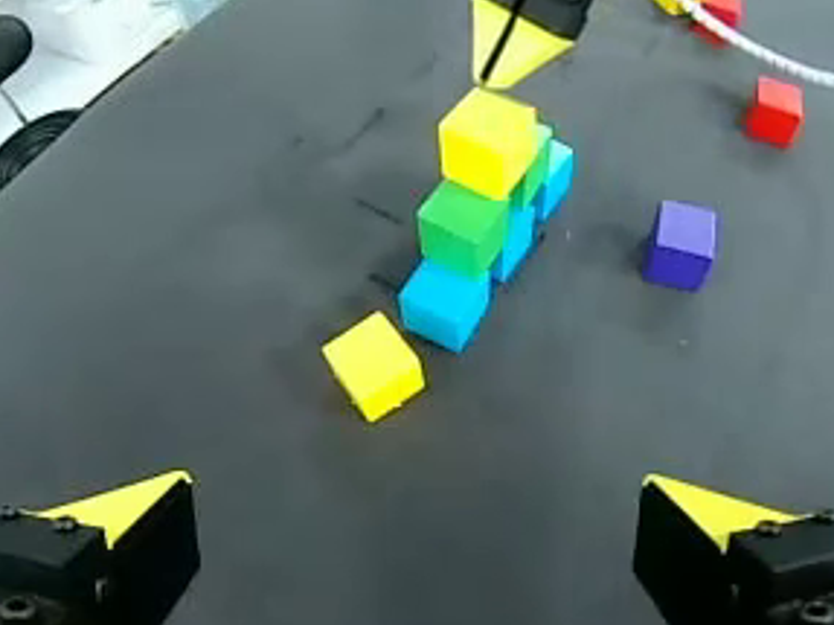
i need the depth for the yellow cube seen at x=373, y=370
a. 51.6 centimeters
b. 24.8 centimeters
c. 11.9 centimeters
b
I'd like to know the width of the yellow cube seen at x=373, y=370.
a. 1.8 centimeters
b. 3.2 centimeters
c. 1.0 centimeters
b
